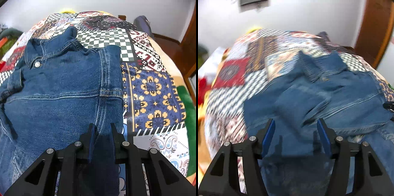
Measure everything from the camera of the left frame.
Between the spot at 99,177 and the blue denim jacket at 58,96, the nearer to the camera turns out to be the spot at 99,177.
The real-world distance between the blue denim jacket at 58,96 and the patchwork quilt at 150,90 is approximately 16.3cm.
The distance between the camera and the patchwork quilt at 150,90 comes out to 15.0cm.
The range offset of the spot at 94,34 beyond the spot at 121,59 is 7.8cm.
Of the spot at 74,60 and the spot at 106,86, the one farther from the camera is the spot at 74,60.
